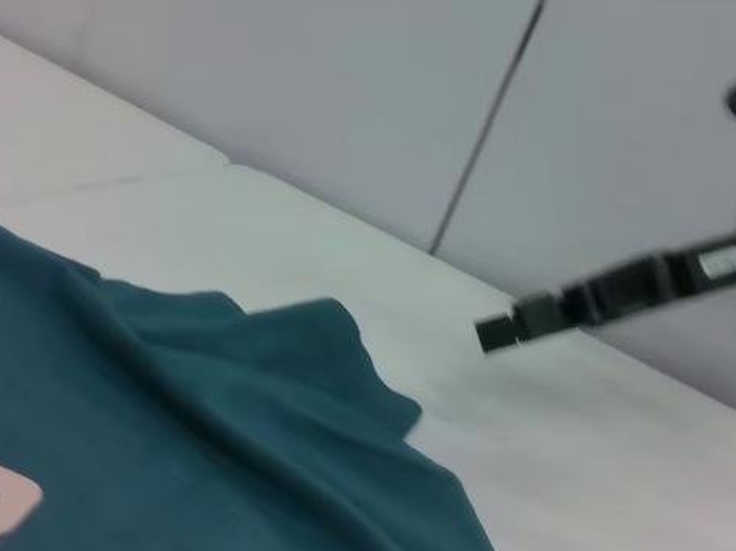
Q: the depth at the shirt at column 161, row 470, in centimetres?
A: About 37.6 centimetres
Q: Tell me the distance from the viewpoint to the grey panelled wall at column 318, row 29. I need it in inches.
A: About 31.6 inches
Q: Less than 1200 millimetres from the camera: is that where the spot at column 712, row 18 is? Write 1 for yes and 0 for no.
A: 1
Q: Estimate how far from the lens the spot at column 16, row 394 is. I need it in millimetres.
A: About 384 millimetres
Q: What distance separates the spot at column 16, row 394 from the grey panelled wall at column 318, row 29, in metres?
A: About 0.499 metres
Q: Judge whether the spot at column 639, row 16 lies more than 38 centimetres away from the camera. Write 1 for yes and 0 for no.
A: 1
